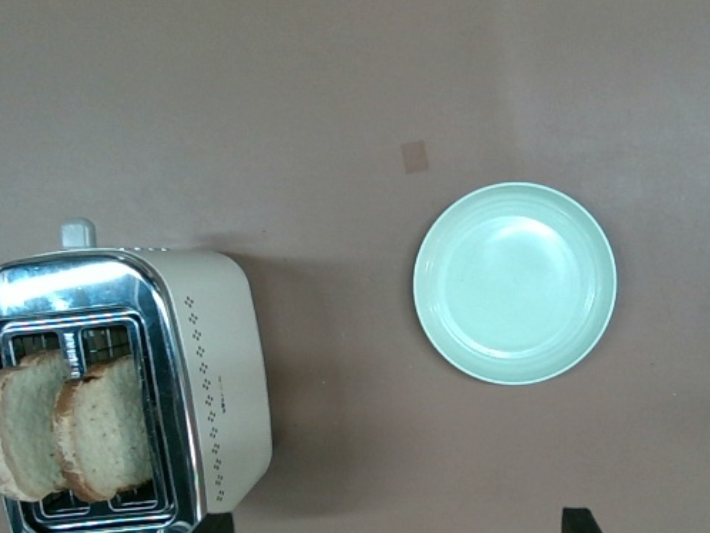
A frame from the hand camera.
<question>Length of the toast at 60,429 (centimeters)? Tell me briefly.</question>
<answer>Best guess, 9.6 cm.</answer>
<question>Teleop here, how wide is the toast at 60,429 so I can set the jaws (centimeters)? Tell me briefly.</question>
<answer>I'd put it at 6.6 cm.</answer>
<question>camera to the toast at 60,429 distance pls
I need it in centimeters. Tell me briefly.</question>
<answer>It's 36.5 cm away.</answer>
